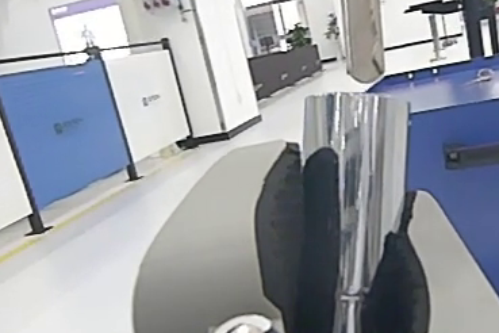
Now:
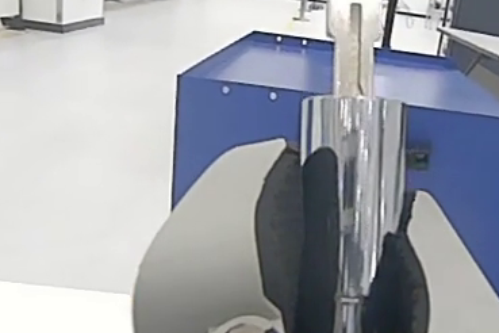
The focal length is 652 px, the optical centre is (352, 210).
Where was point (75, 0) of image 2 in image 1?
[232, 107]
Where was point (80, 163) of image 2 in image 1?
hidden
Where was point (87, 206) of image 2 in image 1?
hidden
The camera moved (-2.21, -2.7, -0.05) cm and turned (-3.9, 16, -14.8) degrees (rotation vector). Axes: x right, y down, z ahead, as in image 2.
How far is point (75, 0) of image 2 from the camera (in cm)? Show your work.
Match in image 1: (232, 107)
Lens distortion: small
Without the rotation = (232, 107) rotated by (3.9, -16, 14.8) degrees = (68, -6)
Shift in x = 68 - 75 = -7 px, too small to triangulate
Depth: about 563.8 cm
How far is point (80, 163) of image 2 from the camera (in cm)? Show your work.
Match in image 1: hidden, so can't triangulate
Depth: about 285.8 cm
